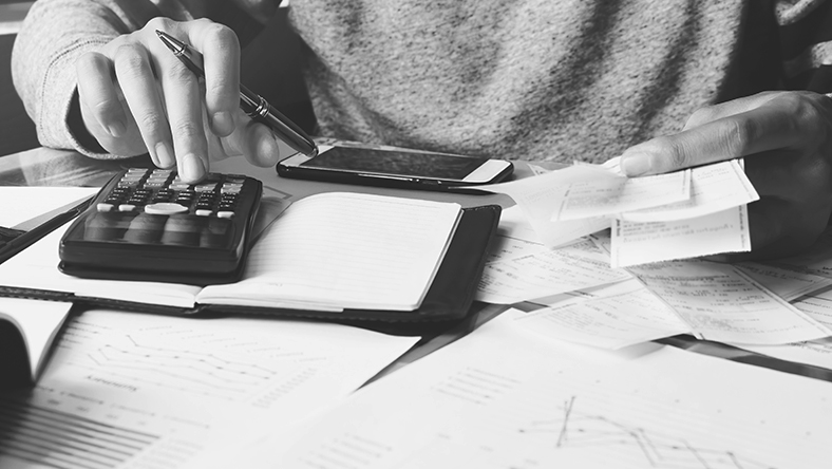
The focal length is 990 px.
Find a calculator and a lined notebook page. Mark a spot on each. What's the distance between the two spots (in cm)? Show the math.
Calculator: pixel (164, 229), depth ≈ 47.9 cm
Lined notebook page: pixel (345, 254), depth ≈ 48.8 cm
Difference across the image ≈ 8.8 cm
Depth difference = 48.8 − 47.9 = 0.9 cm
Total distance = √(difference across the image² + depth difference²) = √(8.8² + 0.9²) = 8.8 cm
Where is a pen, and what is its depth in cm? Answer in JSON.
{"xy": [247, 99], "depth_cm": 61.0}
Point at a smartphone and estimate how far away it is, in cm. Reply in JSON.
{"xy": [394, 167], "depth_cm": 65.9}
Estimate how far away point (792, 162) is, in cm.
52.1
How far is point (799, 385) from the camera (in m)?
0.41
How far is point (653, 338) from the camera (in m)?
0.44
